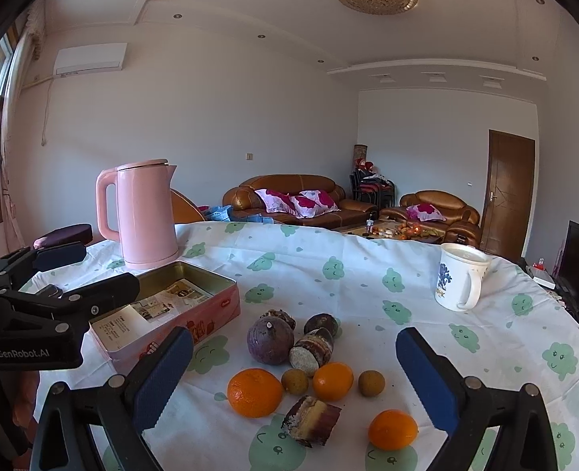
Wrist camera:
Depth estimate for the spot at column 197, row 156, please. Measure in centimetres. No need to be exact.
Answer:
roughly 257 centimetres
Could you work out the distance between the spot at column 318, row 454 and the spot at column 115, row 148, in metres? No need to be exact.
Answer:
roughly 2.73 metres
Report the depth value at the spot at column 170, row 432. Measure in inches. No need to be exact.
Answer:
roughly 5 inches
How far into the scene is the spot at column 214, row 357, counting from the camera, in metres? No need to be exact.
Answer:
roughly 0.24 metres
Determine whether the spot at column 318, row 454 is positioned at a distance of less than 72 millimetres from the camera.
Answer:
no
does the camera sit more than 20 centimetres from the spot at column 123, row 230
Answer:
yes
